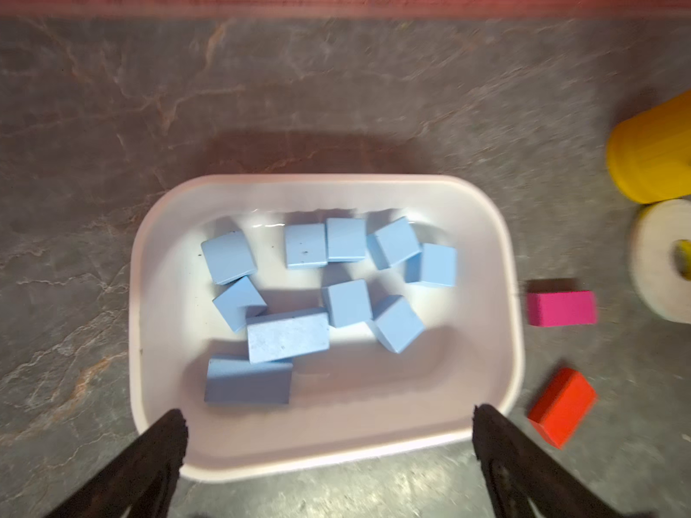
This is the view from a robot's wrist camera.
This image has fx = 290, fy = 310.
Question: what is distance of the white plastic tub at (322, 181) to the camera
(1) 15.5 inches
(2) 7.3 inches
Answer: 2

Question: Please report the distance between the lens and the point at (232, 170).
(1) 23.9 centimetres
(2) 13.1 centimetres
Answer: 1

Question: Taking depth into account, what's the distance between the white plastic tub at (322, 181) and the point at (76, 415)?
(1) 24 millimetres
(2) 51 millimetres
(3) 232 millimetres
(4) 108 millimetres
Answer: 3

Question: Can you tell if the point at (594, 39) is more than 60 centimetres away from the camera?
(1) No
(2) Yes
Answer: 1

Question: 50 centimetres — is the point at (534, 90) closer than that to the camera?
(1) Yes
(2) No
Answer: 1

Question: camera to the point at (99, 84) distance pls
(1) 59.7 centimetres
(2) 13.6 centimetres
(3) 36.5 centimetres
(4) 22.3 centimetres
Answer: 4

